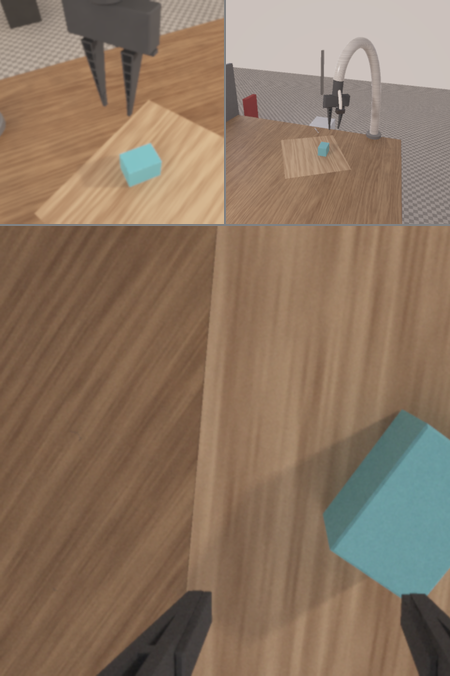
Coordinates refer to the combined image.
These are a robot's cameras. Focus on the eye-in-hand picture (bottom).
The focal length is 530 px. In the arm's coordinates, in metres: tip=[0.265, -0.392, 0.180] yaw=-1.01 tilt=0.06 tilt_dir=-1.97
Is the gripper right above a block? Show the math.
Block: at (412, 507)
Where the gripper would land: (297, 468)
Gap right in the image: about 0.043 m
Gap up in the image: about -0.005 m
Image right, in the arm's axes = (cos(yaw), sin(yaw)) = (cos(-1.01), sin(-1.01)) = (0.532, -0.847)
Image up, in the arm's axes = (-sin(yaw), cos(yaw)) = (0.847, 0.532)
Move = gap right * image right + gap up * image up = 0.043 * (0.532, -0.847) + (-0.005) * (0.847, 0.532) = (0.019, -0.039) m
Goal = tip + move = (0.265, -0.392) + (0.019, -0.039) = (0.284, -0.431) m
Length of the move = sqrt(0.019^2 + (-0.039)^2) = 0.043 m
Lined up (within 0.02 m)? 0.043 >= 0.02, so no
